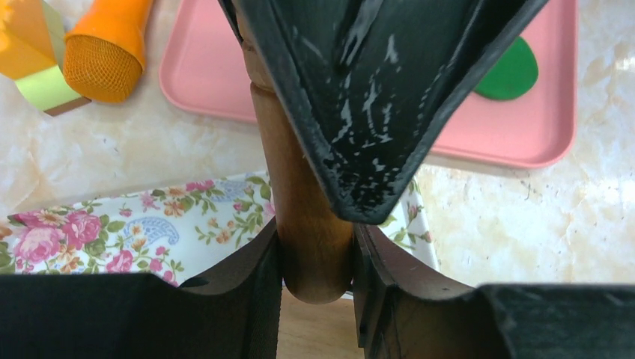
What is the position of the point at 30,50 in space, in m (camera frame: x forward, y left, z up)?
(0.212, 0.193, 0.085)

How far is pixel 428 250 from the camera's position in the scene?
0.22m

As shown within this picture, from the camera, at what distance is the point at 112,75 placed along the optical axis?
21.8 cm

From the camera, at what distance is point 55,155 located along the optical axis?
24.3cm

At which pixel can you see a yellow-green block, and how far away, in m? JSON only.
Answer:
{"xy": [34, 67], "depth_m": 0.223}

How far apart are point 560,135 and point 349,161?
0.24 m

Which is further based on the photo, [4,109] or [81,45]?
[4,109]

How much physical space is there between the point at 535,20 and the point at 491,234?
0.587ft

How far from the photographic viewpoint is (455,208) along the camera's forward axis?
0.750ft

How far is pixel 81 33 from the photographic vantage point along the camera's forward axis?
21.0cm

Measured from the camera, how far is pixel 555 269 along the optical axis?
218 mm

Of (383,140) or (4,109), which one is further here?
(4,109)

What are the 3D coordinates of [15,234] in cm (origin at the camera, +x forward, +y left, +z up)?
(22.5, 21.7, -3.9)

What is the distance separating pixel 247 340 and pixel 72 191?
23.8 centimetres

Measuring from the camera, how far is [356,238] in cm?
11.6

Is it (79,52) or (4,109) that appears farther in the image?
(4,109)

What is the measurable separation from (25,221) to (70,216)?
30mm

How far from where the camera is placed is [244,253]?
0.317 feet
